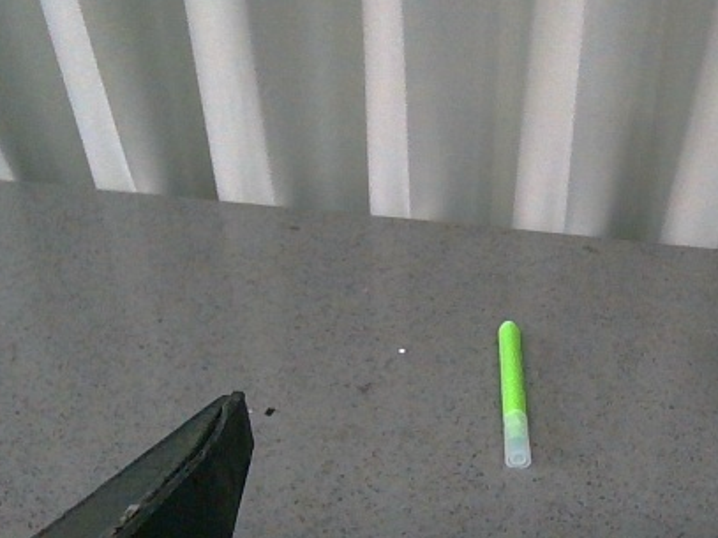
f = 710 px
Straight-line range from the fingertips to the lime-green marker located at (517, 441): 13.5 inches.
